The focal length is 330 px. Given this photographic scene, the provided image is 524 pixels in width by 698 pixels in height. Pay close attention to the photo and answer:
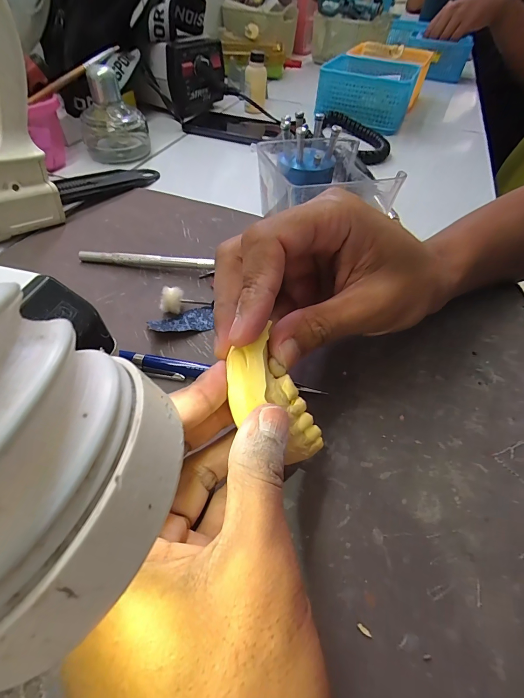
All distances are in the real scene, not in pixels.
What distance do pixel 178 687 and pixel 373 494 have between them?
0.12m

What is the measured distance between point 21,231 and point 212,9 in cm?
81.1

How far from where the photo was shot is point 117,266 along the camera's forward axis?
0.867ft

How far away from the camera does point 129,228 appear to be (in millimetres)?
300

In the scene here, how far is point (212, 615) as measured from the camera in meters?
0.08

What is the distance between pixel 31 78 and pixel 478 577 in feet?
1.74

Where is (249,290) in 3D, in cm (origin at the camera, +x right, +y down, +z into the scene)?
(-0.5, -2.3, 13.0)

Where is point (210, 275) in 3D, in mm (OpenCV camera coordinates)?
(-41, -57, 261)

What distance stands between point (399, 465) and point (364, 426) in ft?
0.08

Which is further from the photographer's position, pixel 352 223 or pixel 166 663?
pixel 352 223

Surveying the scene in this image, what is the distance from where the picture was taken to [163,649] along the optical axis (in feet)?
0.24

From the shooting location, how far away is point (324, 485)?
0.537 ft

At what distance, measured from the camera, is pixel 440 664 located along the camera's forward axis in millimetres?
124

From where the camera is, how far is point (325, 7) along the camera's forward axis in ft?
2.26

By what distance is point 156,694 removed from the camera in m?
0.07

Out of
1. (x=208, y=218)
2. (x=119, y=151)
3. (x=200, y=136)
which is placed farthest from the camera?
(x=200, y=136)

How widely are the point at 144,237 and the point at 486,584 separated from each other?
320 mm

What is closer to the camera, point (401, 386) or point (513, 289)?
point (401, 386)

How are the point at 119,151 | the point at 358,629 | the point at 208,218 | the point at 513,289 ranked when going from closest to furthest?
the point at 358,629
the point at 513,289
the point at 208,218
the point at 119,151

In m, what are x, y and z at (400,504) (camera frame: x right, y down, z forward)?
(0.066, 0.075, 0.160)

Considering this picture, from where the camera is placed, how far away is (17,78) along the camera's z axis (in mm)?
238

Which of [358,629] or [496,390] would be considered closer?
[358,629]

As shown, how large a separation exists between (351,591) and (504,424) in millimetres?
128
